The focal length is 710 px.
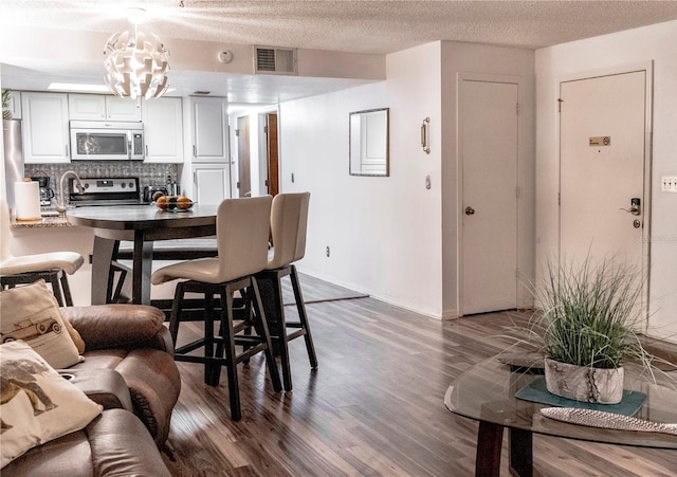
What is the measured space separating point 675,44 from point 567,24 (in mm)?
753

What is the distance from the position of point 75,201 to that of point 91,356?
5.64 metres

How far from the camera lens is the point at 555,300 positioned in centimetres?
246

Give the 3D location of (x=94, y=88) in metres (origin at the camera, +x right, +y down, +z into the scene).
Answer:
(-2.54, -1.57, 7.38)

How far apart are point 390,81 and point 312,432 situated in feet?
12.8

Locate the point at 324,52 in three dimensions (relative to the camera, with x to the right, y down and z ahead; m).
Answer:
(-0.13, -1.64, 6.24)

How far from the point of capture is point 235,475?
294 cm

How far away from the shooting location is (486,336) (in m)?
5.28

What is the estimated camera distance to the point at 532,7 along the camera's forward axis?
458 centimetres

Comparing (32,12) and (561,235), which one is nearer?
(32,12)

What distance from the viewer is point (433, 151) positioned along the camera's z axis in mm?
5875

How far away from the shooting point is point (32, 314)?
8.84ft

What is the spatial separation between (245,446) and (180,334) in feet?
7.51

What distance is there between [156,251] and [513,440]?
3.09 meters

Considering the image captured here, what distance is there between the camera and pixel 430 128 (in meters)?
5.90

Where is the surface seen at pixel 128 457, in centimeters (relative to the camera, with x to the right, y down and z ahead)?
(-56, 58, 189)

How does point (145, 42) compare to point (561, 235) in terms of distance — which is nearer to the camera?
point (145, 42)

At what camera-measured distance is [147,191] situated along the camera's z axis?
27.9 ft

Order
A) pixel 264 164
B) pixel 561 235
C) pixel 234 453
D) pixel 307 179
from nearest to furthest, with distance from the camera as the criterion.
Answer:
pixel 234 453 < pixel 561 235 < pixel 307 179 < pixel 264 164

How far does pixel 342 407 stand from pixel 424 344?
4.70 feet

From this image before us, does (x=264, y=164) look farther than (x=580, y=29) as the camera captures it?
Yes

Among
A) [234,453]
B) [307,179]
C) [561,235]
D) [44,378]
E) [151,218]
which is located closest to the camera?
[44,378]

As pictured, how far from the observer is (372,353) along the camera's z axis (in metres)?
4.84
